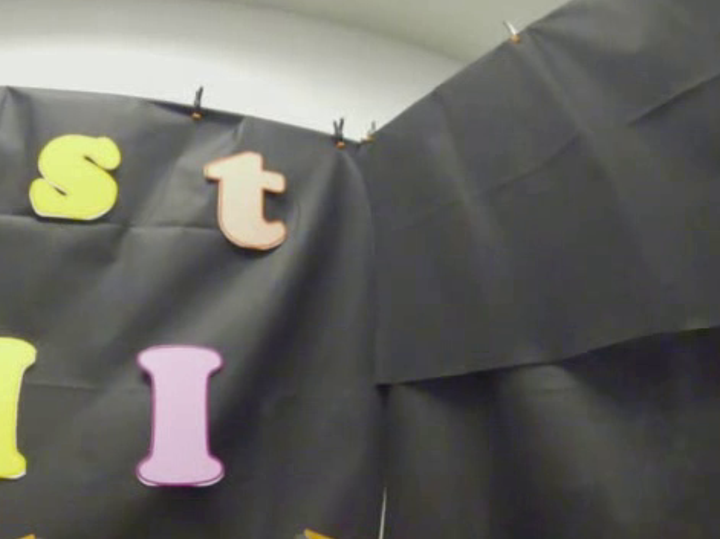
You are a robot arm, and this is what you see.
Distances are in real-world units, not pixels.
Measured point to point, point (511,71) and point (219,242) are 77.2 centimetres apart.
The camera depth at point (529,423) is 76.4 centimetres.
Between point (234,12) and point (511,71), the one that lies farther from the camera is point (234,12).
The distance from point (234,12) to point (320,235) is 153.6 centimetres.
In terms of distance to the camera, between point (320,235) and point (236,25) the larger belongs to point (236,25).
